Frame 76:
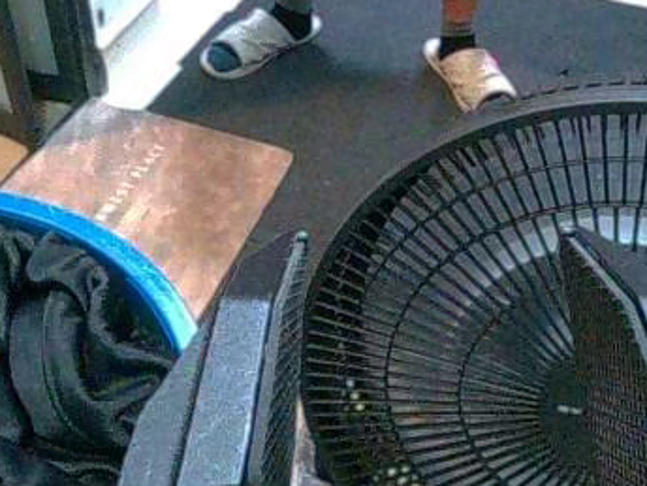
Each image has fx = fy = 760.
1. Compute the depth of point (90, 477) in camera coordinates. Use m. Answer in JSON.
{"estimate_m": 0.324}
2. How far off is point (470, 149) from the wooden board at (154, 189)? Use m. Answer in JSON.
{"estimate_m": 0.849}
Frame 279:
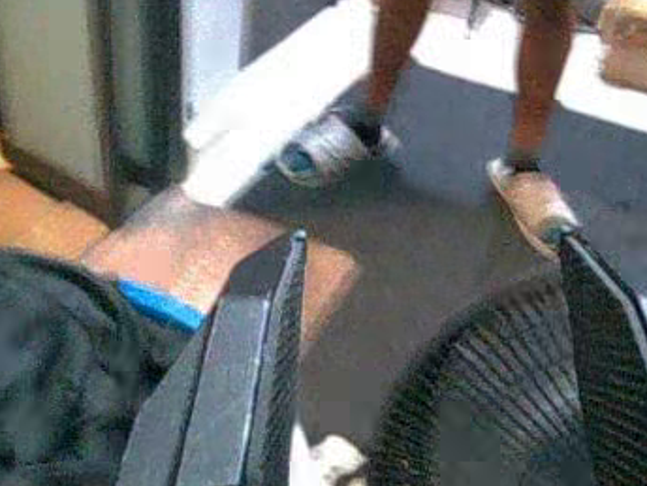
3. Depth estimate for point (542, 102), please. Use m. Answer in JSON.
{"estimate_m": 1.321}
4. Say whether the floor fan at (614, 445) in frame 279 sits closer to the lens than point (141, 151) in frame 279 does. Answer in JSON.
{"estimate": true}
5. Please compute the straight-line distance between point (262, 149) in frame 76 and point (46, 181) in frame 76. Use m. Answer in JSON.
{"estimate_m": 0.326}
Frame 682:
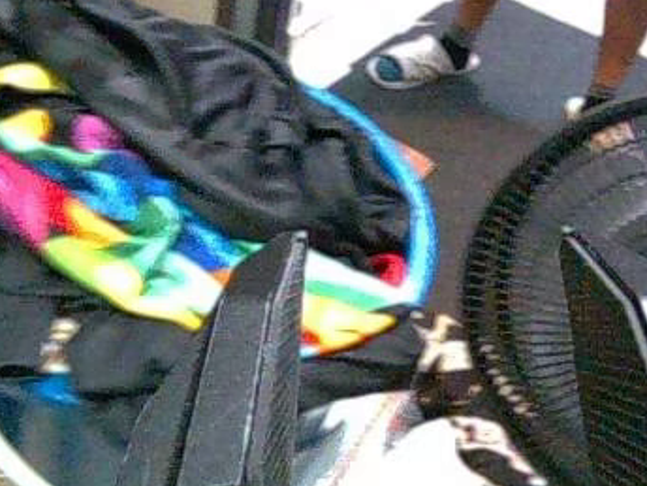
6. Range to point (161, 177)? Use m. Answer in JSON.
{"estimate_m": 0.405}
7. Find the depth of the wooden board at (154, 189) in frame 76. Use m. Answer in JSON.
{"estimate_m": 1.137}
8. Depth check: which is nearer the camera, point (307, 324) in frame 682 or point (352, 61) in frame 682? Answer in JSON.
{"estimate": "point (307, 324) in frame 682"}
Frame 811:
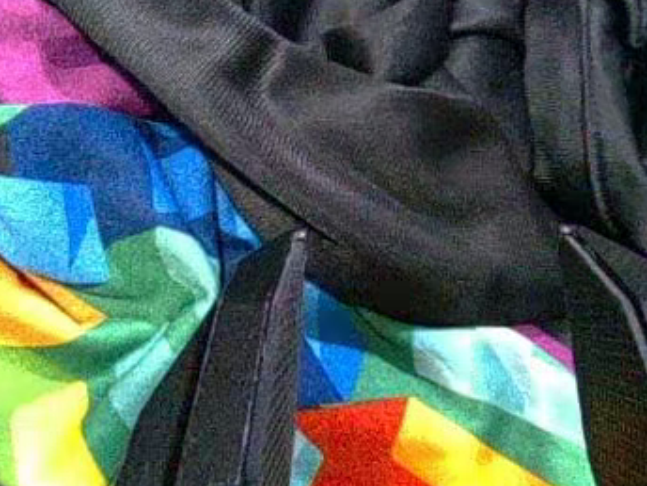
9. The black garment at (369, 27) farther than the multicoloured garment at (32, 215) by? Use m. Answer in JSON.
{"estimate_m": 0.037}
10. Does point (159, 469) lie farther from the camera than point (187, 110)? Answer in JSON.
{"estimate": false}
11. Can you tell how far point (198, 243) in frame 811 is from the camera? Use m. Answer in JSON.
{"estimate_m": 0.139}
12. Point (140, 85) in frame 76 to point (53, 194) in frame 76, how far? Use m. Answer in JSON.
{"estimate_m": 0.282}
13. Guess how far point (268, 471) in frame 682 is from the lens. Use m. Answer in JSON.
{"estimate_m": 0.079}
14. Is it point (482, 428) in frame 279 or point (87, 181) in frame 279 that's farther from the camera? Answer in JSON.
{"estimate": "point (87, 181) in frame 279"}
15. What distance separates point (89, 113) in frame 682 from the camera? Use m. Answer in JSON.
{"estimate_m": 0.414}
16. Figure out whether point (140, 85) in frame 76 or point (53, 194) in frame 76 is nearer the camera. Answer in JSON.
{"estimate": "point (53, 194) in frame 76"}
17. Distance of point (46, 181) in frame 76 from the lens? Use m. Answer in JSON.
{"estimate_m": 1.135}
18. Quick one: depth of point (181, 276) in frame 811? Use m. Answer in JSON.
{"estimate_m": 0.134}
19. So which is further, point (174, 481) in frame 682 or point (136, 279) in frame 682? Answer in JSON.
{"estimate": "point (136, 279) in frame 682"}
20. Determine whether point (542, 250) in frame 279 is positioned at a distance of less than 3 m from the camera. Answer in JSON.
{"estimate": true}
